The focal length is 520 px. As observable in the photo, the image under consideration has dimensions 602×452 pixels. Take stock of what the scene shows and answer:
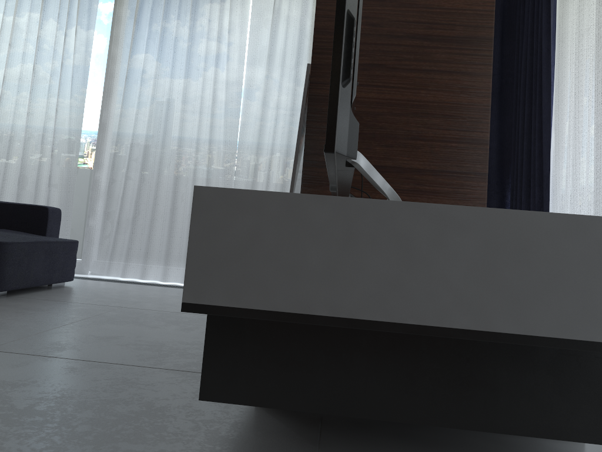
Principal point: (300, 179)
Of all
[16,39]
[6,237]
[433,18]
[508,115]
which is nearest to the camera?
[433,18]

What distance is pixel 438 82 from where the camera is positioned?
2.27m

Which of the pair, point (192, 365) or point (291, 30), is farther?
point (291, 30)

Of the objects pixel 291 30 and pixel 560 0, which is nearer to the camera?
pixel 560 0

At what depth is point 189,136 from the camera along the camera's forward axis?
4.10 metres

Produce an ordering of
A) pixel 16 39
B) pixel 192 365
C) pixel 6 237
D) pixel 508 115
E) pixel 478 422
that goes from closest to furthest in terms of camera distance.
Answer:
1. pixel 478 422
2. pixel 192 365
3. pixel 6 237
4. pixel 508 115
5. pixel 16 39

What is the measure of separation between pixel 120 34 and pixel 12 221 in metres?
1.70

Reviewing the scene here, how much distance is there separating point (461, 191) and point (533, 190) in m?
1.40

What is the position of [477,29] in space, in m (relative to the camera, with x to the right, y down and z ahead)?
(0.78, -0.66, 2.29)

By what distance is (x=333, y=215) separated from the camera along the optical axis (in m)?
0.82

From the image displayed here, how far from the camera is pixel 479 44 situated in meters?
2.28

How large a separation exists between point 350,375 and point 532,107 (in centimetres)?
298

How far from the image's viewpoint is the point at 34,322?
2130 millimetres

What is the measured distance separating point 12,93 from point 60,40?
23.3 inches

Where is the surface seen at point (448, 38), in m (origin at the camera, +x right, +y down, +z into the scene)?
(0.65, -0.62, 2.29)

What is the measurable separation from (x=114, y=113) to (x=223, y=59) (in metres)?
0.97

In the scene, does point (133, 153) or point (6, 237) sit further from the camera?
point (133, 153)

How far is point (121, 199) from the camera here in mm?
4047

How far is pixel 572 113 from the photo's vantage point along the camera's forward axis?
3.09m

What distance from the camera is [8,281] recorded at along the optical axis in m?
2.68

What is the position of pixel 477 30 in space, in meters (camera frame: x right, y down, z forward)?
(0.78, -0.66, 2.29)

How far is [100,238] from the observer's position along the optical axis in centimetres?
401

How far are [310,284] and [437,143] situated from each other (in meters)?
1.57
